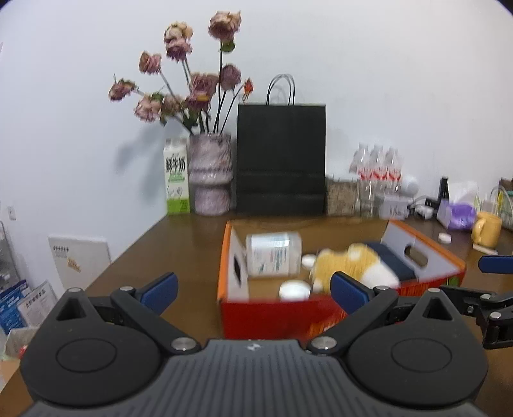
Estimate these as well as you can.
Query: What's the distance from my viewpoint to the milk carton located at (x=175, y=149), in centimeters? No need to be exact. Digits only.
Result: 68
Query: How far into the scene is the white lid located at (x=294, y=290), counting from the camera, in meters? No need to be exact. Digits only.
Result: 0.31
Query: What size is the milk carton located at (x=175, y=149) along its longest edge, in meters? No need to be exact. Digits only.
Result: 0.23
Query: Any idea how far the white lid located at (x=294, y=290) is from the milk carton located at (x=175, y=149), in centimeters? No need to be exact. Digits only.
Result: 56
